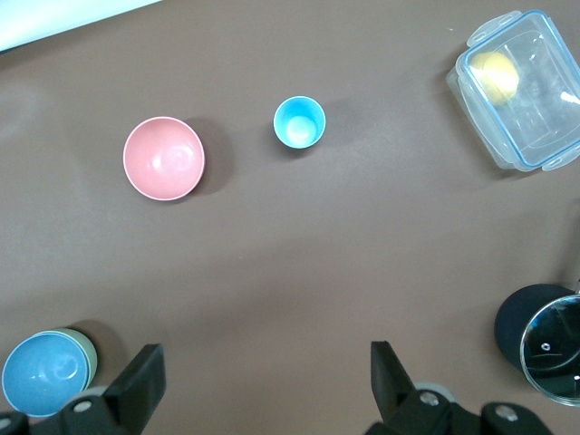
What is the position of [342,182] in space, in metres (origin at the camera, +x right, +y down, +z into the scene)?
(0.084, -0.062, 0.595)

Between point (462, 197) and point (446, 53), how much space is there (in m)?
0.235

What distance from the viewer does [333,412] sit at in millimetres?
632

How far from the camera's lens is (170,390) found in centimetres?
65.1

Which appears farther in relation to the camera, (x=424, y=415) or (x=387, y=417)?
(x=387, y=417)

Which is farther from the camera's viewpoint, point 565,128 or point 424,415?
point 565,128

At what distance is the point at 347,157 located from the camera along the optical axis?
59.1 cm

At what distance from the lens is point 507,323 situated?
560 millimetres

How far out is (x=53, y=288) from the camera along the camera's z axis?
650 millimetres

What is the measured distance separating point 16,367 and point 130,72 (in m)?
0.549

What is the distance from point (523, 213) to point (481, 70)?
243 mm

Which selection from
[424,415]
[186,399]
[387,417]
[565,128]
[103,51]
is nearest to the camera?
[424,415]

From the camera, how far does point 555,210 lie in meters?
0.574

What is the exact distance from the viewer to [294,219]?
0.606 meters

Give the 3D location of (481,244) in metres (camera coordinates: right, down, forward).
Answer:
(0.319, 0.043, 0.588)

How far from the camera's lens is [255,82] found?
0.591 meters

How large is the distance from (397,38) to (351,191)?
260mm

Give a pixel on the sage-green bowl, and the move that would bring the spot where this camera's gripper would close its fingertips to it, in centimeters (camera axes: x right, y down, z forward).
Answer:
(84, 346), offset (-34.9, 16.2, 43.8)
